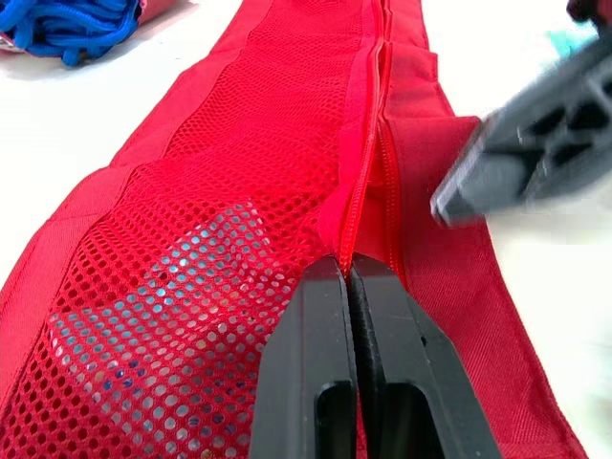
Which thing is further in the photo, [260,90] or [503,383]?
[260,90]

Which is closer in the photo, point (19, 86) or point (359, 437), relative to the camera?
point (359, 437)

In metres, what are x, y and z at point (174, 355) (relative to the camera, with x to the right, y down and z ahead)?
(-0.035, 0.032, 0.098)

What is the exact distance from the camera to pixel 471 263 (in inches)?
4.95

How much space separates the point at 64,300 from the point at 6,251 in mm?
57

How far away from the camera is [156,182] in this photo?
0.146 meters

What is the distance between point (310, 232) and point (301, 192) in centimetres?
1.9

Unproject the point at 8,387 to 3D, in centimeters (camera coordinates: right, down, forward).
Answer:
(-7.7, 4.0, 9.5)

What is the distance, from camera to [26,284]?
120 mm

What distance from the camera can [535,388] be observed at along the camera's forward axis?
101 mm

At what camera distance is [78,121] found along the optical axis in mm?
227

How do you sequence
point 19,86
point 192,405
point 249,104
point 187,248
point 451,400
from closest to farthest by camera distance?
point 451,400 < point 192,405 < point 187,248 < point 249,104 < point 19,86

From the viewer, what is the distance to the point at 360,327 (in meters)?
0.069

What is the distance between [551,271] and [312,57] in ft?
0.547

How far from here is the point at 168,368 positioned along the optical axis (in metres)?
0.096

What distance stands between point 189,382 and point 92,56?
0.323m

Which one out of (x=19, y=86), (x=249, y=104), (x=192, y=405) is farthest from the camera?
(x=19, y=86)

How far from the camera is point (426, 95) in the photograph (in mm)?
206

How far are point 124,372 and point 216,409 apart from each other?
26 millimetres

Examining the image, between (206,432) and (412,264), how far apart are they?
0.261 ft

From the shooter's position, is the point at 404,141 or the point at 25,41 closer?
the point at 404,141

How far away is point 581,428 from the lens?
3.65 inches

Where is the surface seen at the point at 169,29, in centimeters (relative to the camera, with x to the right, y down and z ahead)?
(-13.1, -19.1, 34.9)
